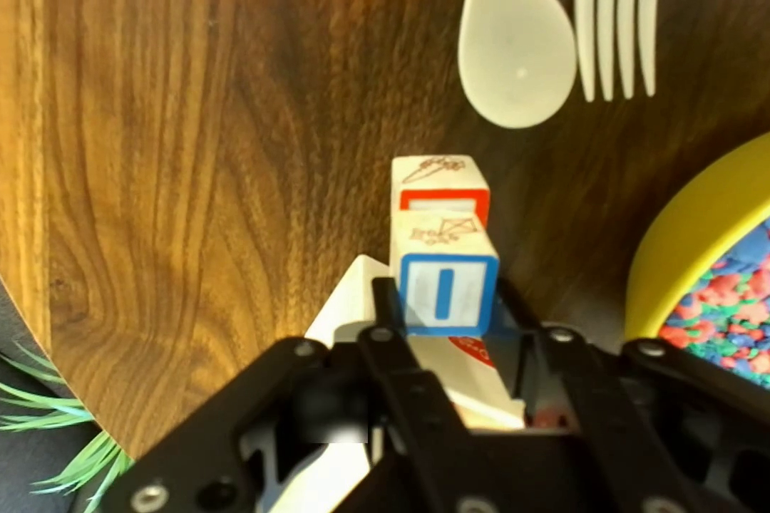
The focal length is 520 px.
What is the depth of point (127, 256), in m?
0.22
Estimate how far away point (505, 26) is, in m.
0.17
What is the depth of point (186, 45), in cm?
17.8
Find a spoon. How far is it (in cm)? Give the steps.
Pixel: (516, 40)
Endpoints: (458, 64), (575, 64)
Span in the image = 575 - 458 = 117 px
Actual span ≈ 3.8 cm
Depth = focal length * actual span / span in the image = 520 * 3.8 / 117 = 16.9 cm
